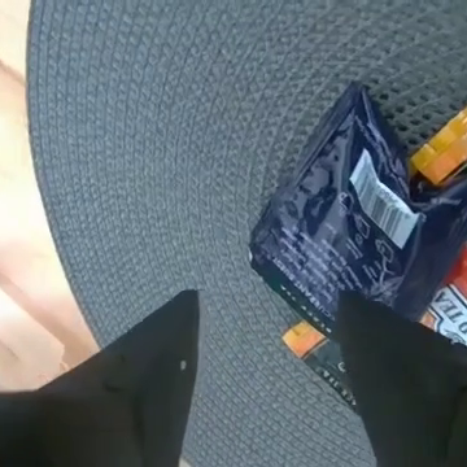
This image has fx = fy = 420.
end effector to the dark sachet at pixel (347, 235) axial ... 0.025 metres
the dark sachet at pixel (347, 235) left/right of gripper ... right
